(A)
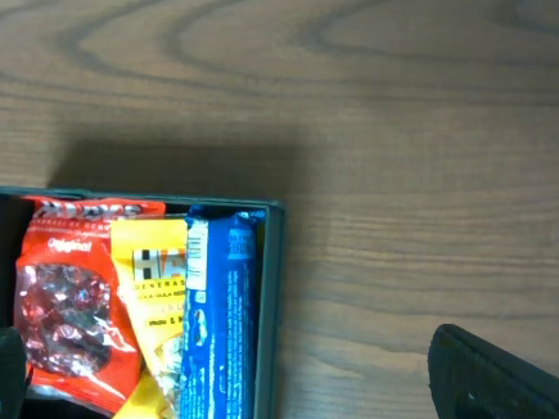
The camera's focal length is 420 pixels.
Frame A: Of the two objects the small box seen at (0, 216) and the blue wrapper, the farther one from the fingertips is the small box.
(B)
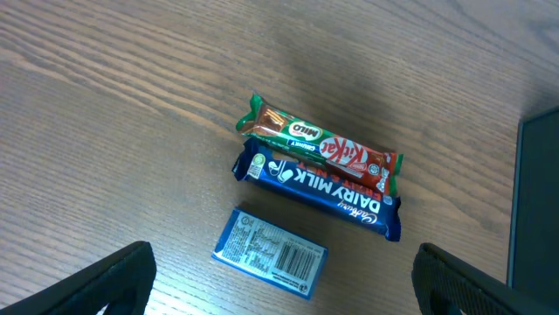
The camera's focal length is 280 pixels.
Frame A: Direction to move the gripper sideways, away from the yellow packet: right.
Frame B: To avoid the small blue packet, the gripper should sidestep right.
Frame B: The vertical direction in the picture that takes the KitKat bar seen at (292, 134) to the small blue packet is down.
